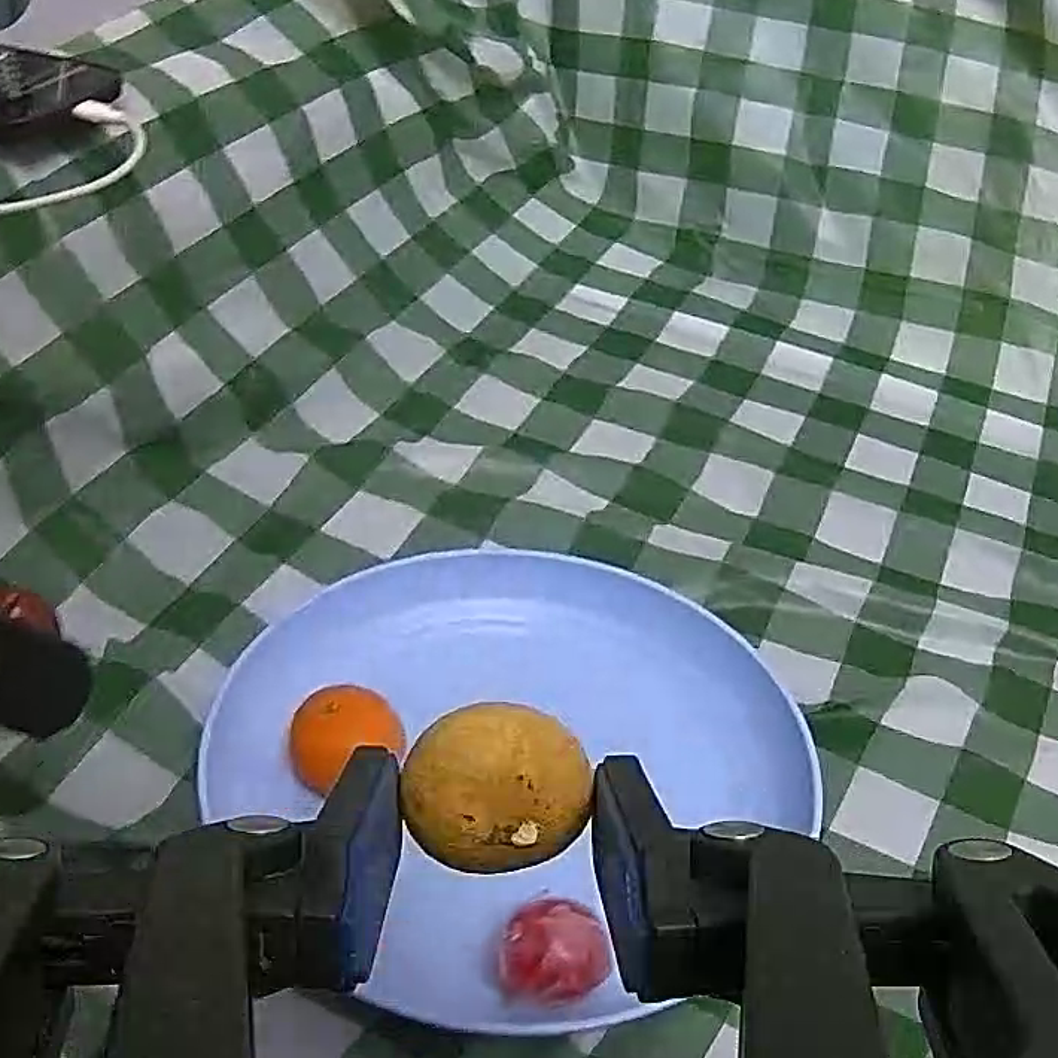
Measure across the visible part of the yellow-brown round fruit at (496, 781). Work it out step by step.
True size ≈ 2.2 cm
Edges: (492, 872), (501, 704)
Apparent size = sqrt((501 - 492)^2 + (872 - 704)^2) = 168 px
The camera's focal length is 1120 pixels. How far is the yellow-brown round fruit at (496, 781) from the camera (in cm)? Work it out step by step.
Depth = focal length * true size / apparent size = 1120 * 2.2 / 168 = 14.7 cm
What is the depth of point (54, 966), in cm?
8.2
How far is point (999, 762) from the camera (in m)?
0.383
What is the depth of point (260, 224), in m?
0.525
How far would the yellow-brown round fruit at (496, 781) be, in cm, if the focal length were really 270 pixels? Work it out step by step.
Depth = focal length * true size / apparent size = 270 * 2.2 / 168 = 3.5 cm
